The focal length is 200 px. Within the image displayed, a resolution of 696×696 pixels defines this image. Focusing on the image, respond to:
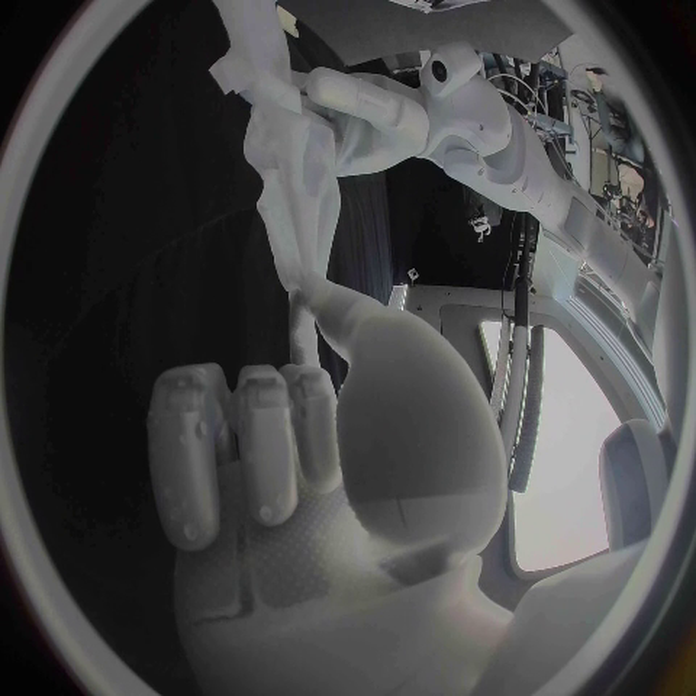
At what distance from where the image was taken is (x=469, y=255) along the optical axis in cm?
233.7

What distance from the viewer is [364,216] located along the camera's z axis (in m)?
1.500

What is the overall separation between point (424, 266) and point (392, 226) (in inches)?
26.79

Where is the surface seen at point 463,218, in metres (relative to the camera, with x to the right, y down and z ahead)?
(1.606, -1.386, 2.096)

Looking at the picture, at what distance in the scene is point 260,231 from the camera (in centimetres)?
55.0

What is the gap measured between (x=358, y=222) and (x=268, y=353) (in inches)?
45.00

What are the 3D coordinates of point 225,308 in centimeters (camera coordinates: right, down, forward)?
(-31.8, -8.6, 46.8)

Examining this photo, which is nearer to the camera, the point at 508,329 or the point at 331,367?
the point at 508,329

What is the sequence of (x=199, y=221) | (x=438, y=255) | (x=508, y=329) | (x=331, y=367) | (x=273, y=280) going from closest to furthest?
(x=199, y=221) < (x=508, y=329) < (x=273, y=280) < (x=331, y=367) < (x=438, y=255)

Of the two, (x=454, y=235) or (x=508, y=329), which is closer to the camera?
(x=508, y=329)

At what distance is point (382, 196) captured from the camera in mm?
2039

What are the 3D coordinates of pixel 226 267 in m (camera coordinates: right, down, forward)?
(-0.316, -0.175, 0.458)

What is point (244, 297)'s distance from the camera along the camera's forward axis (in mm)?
526

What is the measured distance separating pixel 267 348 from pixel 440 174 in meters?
2.658

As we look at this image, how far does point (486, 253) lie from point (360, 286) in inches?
83.24

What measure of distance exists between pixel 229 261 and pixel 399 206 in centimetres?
262.4

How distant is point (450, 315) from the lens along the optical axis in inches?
88.95

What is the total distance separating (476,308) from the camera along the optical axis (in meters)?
2.222

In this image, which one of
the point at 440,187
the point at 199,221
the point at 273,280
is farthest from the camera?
the point at 440,187

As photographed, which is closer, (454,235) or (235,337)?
(235,337)

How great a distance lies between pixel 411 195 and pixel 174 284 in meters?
2.787

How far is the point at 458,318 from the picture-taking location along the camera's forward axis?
217.5 cm

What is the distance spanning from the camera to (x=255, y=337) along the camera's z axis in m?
0.581
